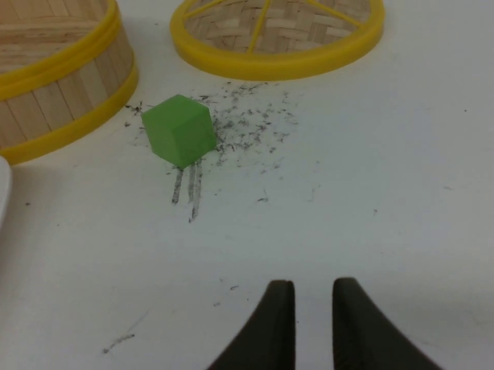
Operator: Suppose the woven lid was accidentally set down in the green cube at (178,126)'s spot. To return it, should it go right or left in this view?
Robot: Right.
Operator: Of the green cube at (178,126) or the woven lid, which one would someone be wrong to call the one on the right in this photo?
Robot: The green cube.
Operator: Would turning the camera right swing it away from or toward the steamer basket at (46,75)?
Robot: Away from.
Operator: Assuming x increases rightward, does the steamer basket at (46,75) have a larger x-coordinate than the image's centre pixel?
Robot: No.
Operator: If a horizontal line sweeps up the photo from its bottom edge, which would it touch first, the woven lid or the green cube at (178,126)?
Robot: The green cube.
